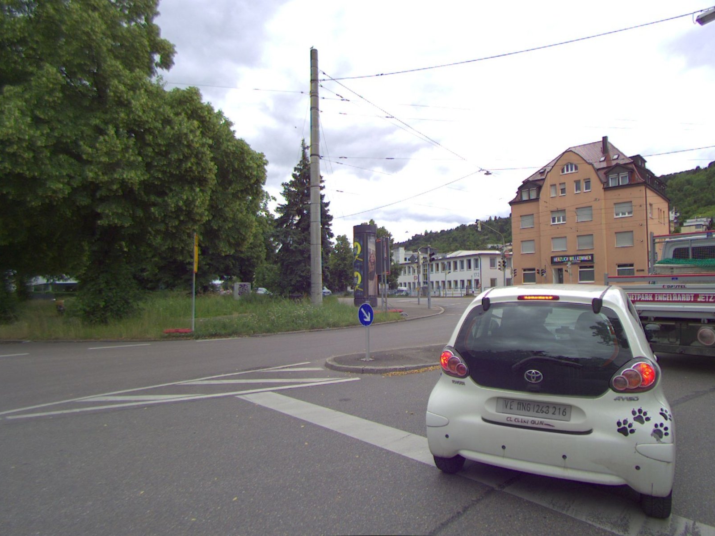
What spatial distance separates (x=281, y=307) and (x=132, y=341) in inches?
277

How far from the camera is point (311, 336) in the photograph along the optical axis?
12892 millimetres

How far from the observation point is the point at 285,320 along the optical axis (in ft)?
56.7

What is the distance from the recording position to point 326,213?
111 feet

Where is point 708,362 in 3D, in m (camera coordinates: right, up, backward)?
(5.96, -1.54, -7.09)

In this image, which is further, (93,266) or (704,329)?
(93,266)

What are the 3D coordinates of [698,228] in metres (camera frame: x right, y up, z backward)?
(6.85, 0.77, -8.43)

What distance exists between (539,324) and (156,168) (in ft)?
49.5

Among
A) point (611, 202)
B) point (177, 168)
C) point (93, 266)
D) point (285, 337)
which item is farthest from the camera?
point (611, 202)

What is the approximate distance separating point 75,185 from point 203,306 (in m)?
14.0

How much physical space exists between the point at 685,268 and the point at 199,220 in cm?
1718

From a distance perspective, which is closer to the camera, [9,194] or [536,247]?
[9,194]

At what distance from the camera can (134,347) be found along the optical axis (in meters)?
11.2

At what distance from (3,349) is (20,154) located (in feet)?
18.0

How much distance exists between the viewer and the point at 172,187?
52.2ft

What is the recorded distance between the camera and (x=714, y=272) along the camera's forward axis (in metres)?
7.73

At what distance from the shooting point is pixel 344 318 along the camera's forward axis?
17509mm

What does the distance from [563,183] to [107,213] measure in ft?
164

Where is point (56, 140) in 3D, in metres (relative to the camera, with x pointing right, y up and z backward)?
(-9.82, 3.99, -15.08)

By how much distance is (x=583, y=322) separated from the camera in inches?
118

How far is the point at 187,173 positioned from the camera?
52.2 feet

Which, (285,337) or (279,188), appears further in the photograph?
(279,188)

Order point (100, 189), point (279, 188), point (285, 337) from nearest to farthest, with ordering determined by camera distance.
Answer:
point (285, 337) < point (100, 189) < point (279, 188)
